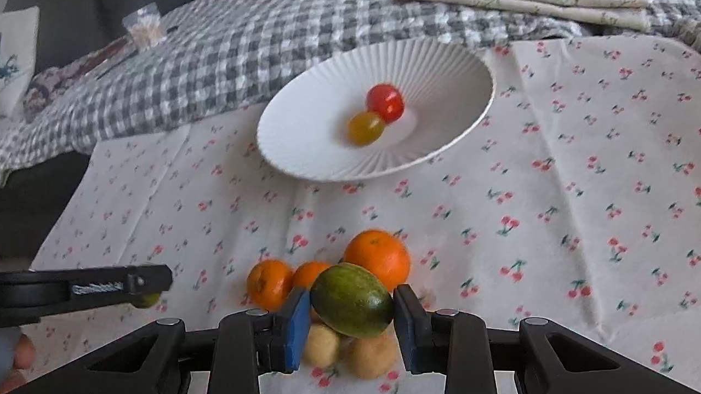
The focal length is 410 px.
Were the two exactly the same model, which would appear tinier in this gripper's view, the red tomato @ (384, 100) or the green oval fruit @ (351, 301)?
the red tomato
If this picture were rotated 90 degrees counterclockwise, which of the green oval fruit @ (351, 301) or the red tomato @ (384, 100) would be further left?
the red tomato
